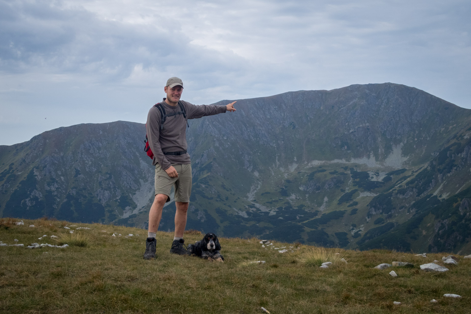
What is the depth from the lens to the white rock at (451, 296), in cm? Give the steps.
Opposite edges: (443, 294), (461, 296)
Physical size parallel to the image plane ≈ 33.9 cm
Apparent size = √((461 - 443)² + (296 - 294)²) = 18 px
Focal length ≈ 310 px
Depth = focal length · physical size / apparent size = 310 · 33.9 / 18 = 583.8 cm
